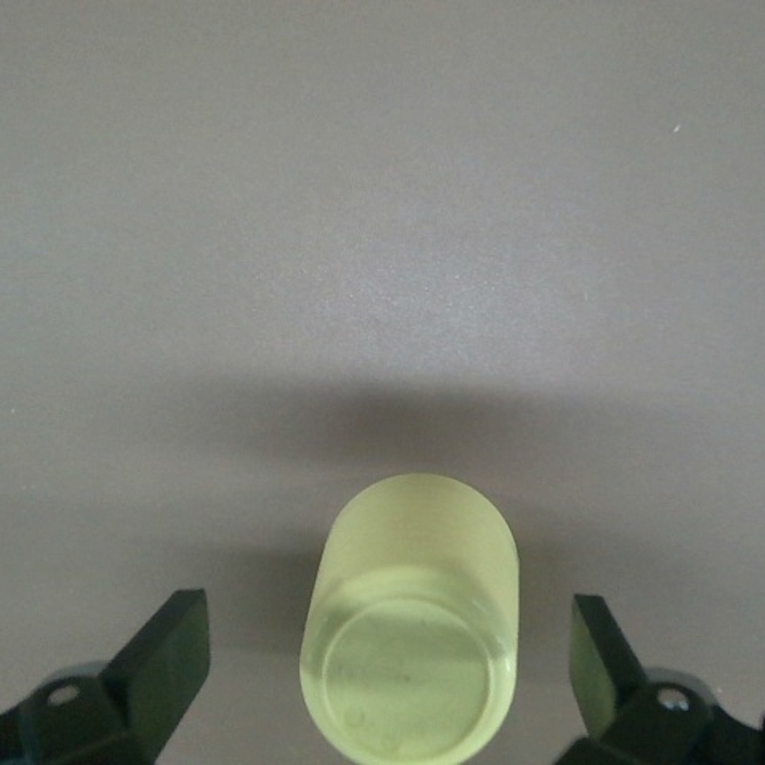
Which way, and how far, should the hand shift sideways to be centered on the yellow cup seen at (408, 649), in centimetres?
=> 0.4 to the right
